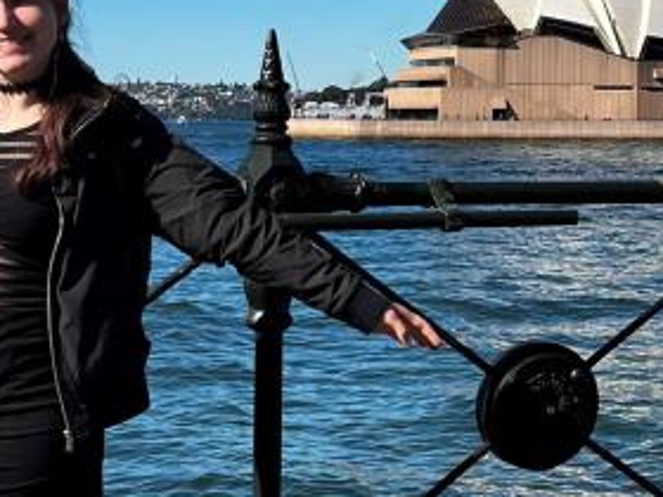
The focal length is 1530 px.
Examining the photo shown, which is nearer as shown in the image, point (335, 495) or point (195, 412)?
point (335, 495)

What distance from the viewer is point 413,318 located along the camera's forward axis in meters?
2.07

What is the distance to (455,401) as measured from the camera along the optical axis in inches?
438

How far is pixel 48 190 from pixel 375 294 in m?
0.45

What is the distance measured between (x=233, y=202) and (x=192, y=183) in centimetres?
6

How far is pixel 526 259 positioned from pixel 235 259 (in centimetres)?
2081

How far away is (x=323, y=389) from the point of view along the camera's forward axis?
38.7 ft

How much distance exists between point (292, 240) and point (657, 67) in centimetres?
7474

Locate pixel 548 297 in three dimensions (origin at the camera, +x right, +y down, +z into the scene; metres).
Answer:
(2.57, 0.58, 18.02)

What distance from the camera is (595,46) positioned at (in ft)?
250

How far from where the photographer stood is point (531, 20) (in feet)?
244

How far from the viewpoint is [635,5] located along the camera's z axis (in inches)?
2844

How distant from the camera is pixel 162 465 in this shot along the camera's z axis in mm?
9386

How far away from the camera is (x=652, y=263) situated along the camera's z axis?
72.7 feet

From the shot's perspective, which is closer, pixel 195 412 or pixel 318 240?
pixel 318 240

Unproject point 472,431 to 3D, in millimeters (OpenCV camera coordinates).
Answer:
(944, 1229, 10215)

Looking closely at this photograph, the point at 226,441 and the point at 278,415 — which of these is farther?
the point at 226,441

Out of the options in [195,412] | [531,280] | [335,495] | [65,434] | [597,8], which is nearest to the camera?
[65,434]

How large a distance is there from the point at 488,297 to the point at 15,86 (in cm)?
1598

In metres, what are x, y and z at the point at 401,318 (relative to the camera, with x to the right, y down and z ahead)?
(0.09, 0.09, 2.04)

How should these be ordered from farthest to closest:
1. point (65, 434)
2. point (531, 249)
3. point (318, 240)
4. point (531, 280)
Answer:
1. point (531, 249)
2. point (531, 280)
3. point (318, 240)
4. point (65, 434)

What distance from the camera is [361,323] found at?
201 centimetres

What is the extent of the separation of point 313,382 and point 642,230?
17305 mm
